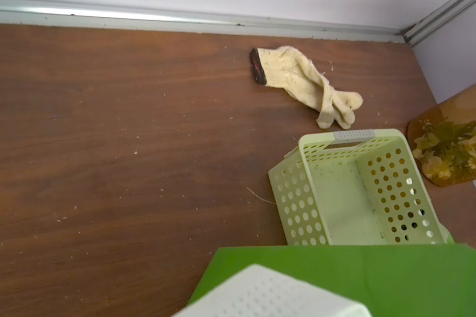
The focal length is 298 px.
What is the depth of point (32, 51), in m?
0.360
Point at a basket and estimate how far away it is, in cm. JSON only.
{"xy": [295, 197], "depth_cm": 38.5}
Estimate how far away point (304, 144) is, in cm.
37.6
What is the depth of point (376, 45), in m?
0.663
